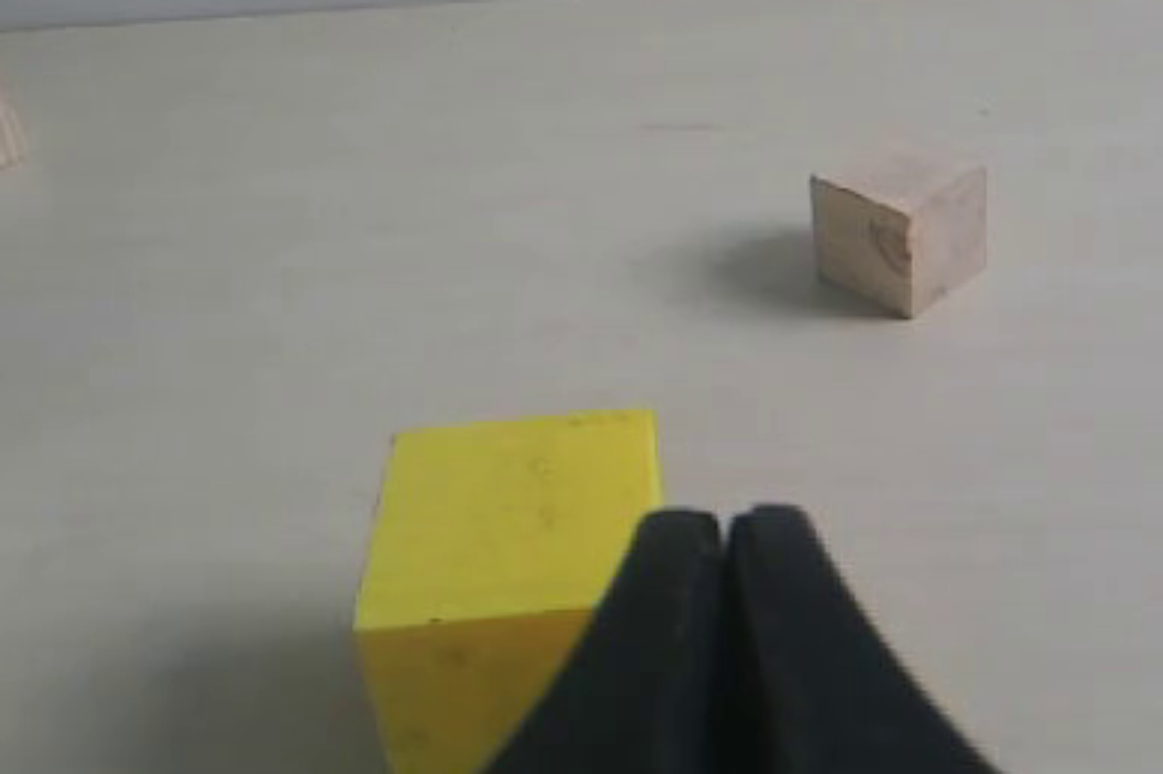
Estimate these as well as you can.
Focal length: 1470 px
Prompt: Pushing the smaller pale wood cube near (895, 219) from its left side in the image, would it travel toward the edge or the middle of the photo?
Response: The edge

Prompt: If this image were mirrored left-to-right, would the smaller pale wood cube near (895, 219) then be to the left or right of the yellow cube near (509, 518)?
Response: Left

